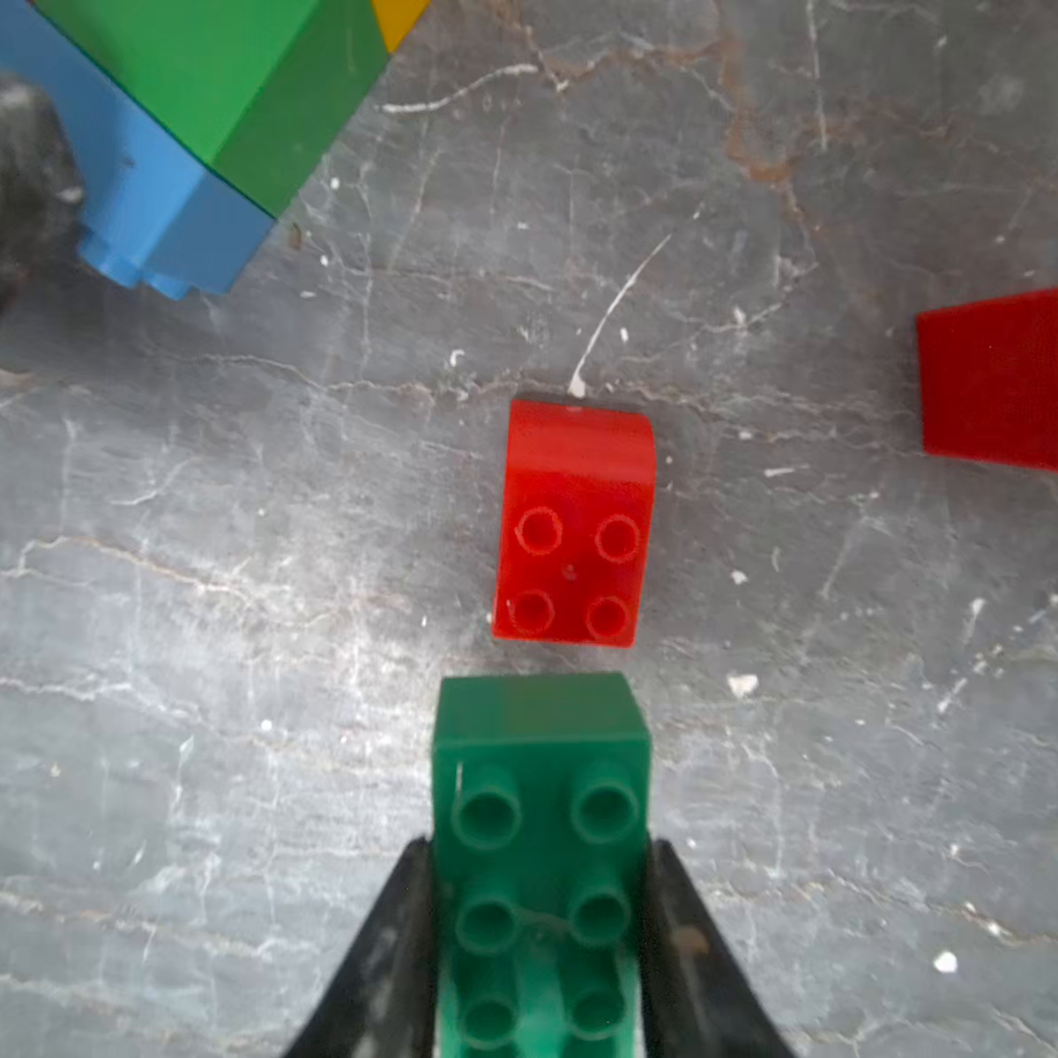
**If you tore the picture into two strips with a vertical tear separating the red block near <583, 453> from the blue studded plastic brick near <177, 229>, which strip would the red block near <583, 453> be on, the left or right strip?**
right

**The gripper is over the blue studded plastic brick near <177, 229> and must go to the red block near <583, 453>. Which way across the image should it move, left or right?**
right

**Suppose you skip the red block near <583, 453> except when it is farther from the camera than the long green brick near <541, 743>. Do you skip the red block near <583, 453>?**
no

